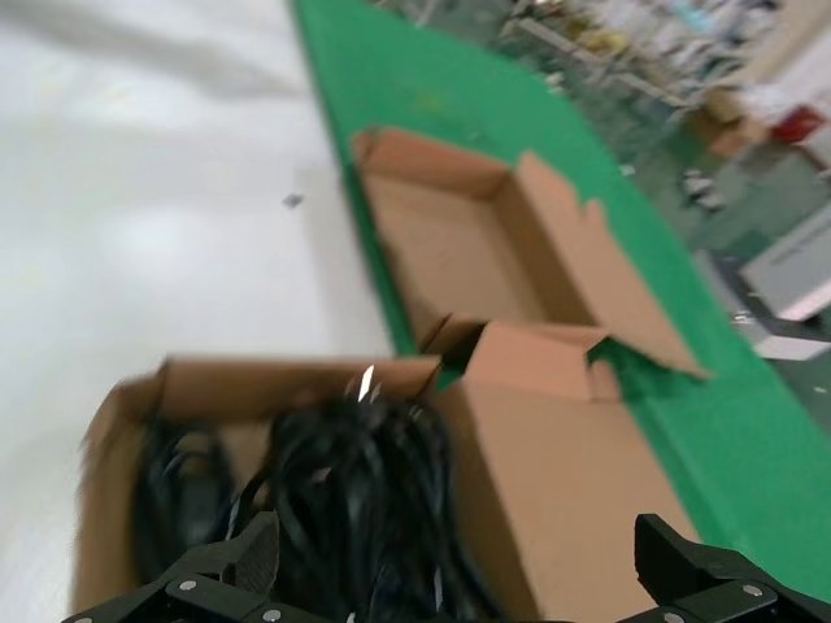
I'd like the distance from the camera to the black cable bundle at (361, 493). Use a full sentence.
The photo places the black cable bundle at (361, 493) at a depth of 264 millimetres.
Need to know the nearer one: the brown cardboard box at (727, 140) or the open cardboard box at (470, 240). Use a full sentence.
Between the open cardboard box at (470, 240) and the brown cardboard box at (727, 140), the nearer to the camera turns out to be the open cardboard box.
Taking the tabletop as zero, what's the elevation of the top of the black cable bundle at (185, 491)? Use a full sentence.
Measured up from the tabletop, the highest point of the black cable bundle at (185, 491) is at 28 millimetres.
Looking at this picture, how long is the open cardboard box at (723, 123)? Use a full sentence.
Physically, the open cardboard box at (723, 123) is about 645 millimetres in length.
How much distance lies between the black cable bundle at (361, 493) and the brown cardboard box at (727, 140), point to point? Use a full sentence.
The Euclidean distance from the black cable bundle at (361, 493) to the brown cardboard box at (727, 140) measures 5791 millimetres.
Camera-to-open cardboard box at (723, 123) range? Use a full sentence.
The open cardboard box at (723, 123) has a depth from the camera of 4852 millimetres.
